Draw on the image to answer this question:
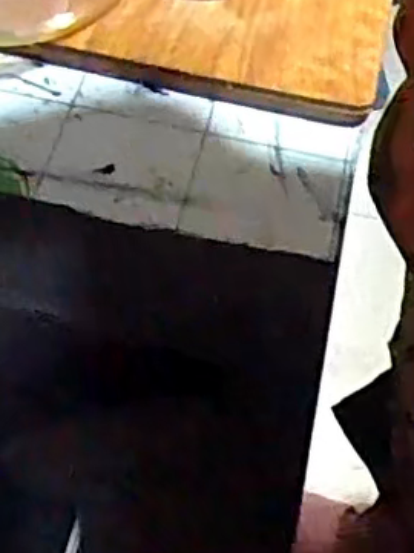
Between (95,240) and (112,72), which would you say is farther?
(112,72)

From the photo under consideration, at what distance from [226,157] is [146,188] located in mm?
62

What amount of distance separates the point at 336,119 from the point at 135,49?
0.15m

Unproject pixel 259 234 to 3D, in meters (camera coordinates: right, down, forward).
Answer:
(0.035, -0.029, 0.601)

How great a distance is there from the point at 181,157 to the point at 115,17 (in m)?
0.13

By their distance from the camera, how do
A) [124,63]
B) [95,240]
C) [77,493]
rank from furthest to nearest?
[124,63]
[95,240]
[77,493]

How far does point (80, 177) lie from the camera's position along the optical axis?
0.61 m

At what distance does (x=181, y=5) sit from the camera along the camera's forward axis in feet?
2.19

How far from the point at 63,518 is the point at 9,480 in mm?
37

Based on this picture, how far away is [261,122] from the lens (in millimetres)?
643

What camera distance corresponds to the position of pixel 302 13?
66.8 cm

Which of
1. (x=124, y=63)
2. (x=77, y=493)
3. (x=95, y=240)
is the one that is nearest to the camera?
(x=77, y=493)

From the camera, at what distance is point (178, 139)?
639mm

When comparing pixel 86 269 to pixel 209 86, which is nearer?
pixel 86 269

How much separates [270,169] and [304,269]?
80 millimetres

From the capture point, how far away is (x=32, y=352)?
549mm

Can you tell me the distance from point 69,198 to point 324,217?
0.571 feet

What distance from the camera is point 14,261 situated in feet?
1.87

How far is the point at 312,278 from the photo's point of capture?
23.03 inches

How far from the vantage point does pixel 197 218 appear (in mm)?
599

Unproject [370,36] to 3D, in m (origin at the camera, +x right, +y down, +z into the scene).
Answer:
(0.121, -0.178, 0.653)

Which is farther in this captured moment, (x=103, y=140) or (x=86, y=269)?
(x=103, y=140)

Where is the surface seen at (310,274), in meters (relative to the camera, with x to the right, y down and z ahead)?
(0.066, -0.003, 0.586)
